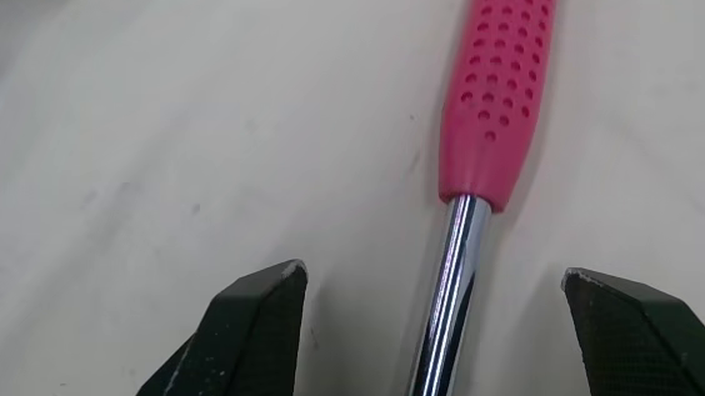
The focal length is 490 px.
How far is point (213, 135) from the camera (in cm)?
11.9
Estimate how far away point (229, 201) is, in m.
0.115
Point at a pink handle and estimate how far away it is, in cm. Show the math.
Location: (493, 104)
Edge pixels: (457, 60), (544, 81)
Apparent size = √((544 − 457)² + (81 − 60)²) = 89 px
Actual size ≈ 2.1 cm
Depth = focal length × actual size / apparent size = 490 × 2.1 / 89 = 11.6 cm
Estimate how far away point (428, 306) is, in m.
0.106
